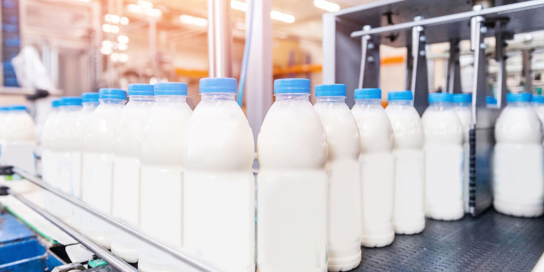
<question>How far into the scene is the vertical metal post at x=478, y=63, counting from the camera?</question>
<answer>Around 80.9 centimetres.</answer>
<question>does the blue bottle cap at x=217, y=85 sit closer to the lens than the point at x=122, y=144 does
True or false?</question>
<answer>true</answer>
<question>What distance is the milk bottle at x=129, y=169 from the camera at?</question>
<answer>56.5 centimetres from the camera.</answer>
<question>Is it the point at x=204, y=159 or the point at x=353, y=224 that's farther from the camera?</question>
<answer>the point at x=353, y=224</answer>
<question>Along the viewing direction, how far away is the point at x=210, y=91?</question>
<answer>Somewhere near 48.1 centimetres.</answer>
